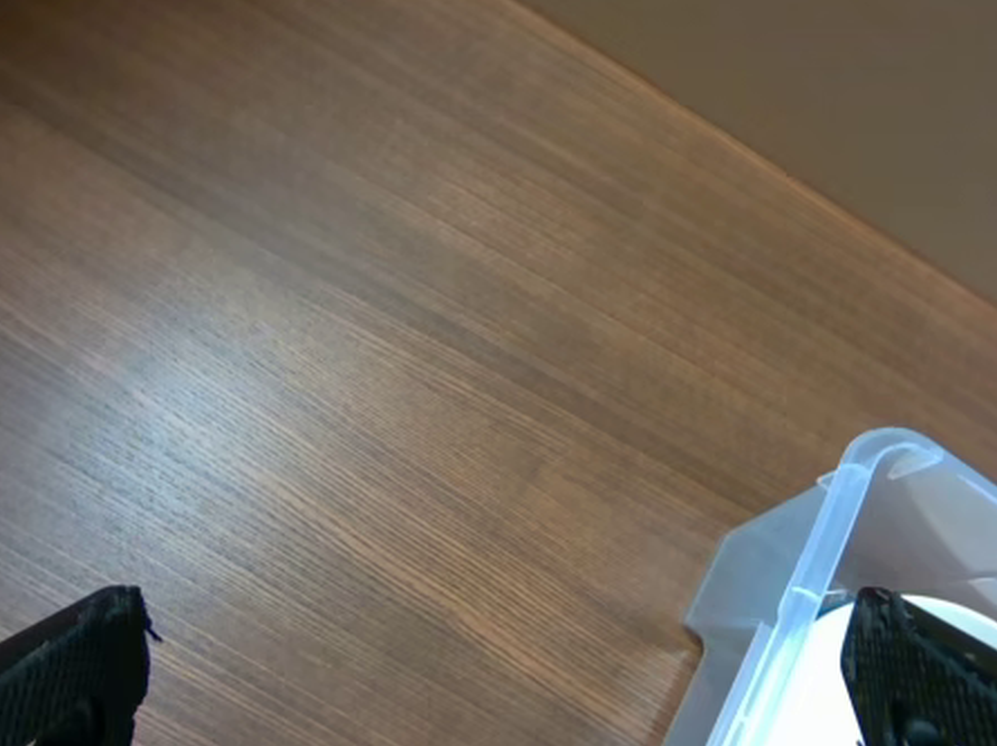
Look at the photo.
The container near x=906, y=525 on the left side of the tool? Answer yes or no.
no
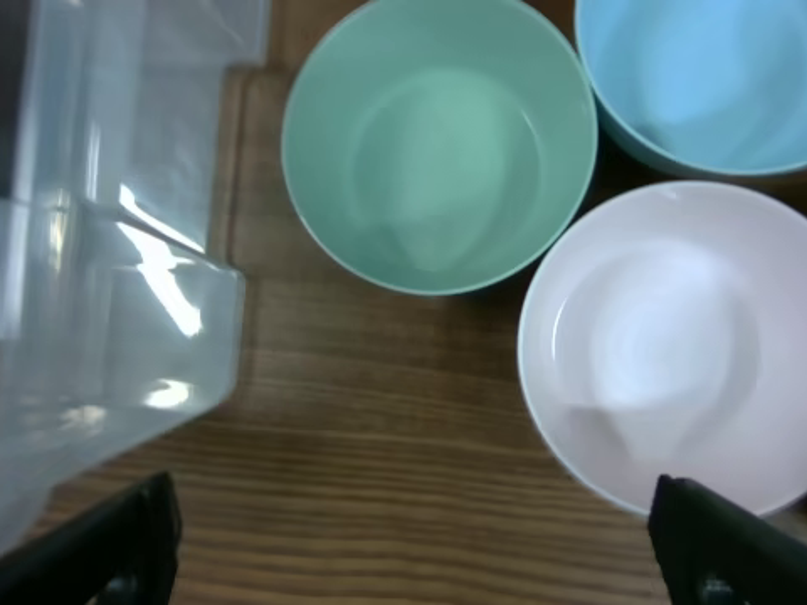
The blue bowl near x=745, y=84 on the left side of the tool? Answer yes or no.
no
